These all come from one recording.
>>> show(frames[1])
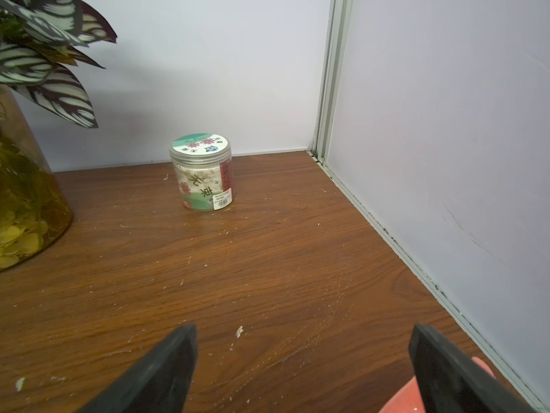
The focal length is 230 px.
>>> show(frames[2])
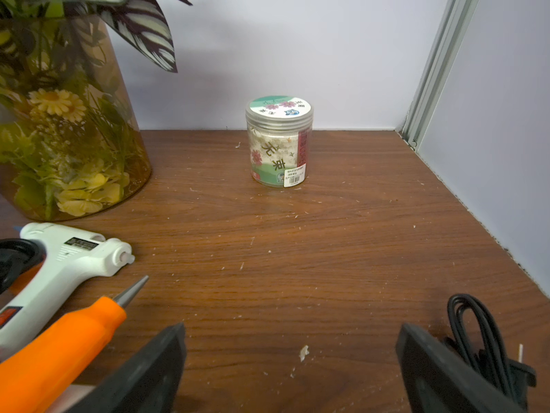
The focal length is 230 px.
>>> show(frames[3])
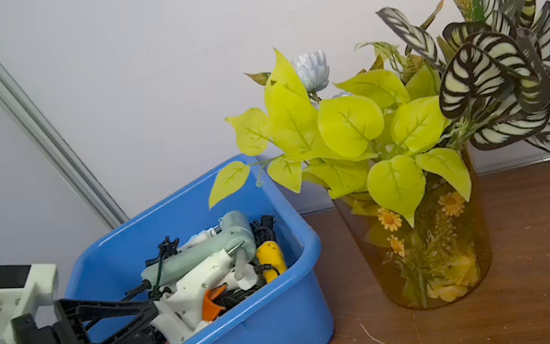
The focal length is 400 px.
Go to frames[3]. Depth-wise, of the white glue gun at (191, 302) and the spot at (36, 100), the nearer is the white glue gun at (191, 302).
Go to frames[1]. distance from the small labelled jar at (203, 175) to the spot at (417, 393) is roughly 325 mm
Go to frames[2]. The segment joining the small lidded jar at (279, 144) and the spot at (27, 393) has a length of 256 mm.
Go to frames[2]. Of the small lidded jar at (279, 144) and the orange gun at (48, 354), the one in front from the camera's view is the orange gun.
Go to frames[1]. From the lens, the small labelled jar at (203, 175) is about 344 mm away.
